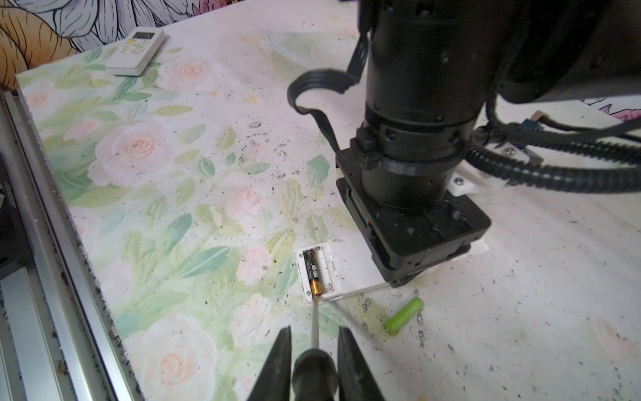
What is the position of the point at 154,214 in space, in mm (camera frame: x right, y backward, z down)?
(-188, -263, 2)

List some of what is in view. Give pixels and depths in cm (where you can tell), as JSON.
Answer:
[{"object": "black-handled screwdriver", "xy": [314, 369]}, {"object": "gold-ended black battery", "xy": [314, 276], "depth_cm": 21.4}, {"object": "lime-green battery", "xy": [404, 315], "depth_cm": 20.8}]

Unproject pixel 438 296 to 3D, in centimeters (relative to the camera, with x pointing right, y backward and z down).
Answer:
(12.5, -22.6, 7.9)

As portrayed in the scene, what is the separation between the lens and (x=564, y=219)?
0.897 ft

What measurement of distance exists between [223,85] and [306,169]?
0.732 ft

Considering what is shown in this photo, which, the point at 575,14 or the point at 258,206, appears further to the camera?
the point at 258,206

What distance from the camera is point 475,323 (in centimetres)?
21.5

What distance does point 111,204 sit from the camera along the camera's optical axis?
268 millimetres

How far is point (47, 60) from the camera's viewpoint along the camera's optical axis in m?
0.425

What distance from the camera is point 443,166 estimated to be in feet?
0.363

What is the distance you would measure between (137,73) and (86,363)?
409 mm

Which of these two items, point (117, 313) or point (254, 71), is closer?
point (117, 313)

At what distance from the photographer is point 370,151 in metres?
0.118

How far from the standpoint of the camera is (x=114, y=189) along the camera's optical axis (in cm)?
27.8

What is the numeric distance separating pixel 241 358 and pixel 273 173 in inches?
7.60

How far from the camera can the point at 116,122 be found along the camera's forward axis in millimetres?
335

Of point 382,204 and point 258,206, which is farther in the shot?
point 258,206

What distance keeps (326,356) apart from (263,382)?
0.034 metres
